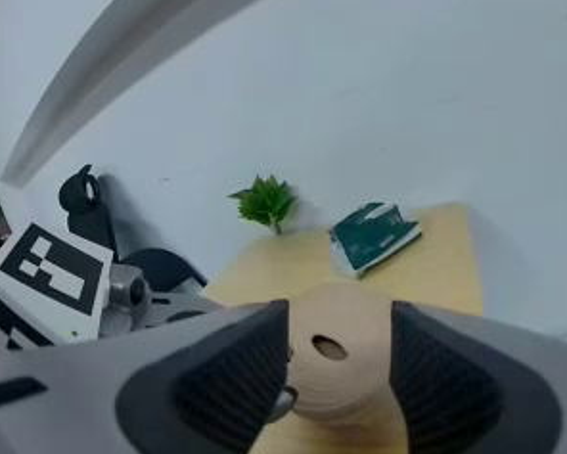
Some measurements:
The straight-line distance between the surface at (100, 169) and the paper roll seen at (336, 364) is 139.4 cm.
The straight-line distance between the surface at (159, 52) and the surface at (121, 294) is 87.4 cm.
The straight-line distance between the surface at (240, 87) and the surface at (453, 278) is 65.4 cm.
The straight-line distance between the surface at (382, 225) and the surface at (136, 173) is 98.6 cm.
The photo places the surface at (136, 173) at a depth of 111.0 cm.
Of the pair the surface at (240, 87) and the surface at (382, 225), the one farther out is the surface at (240, 87).
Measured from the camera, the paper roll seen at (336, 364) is 28.6 cm away.
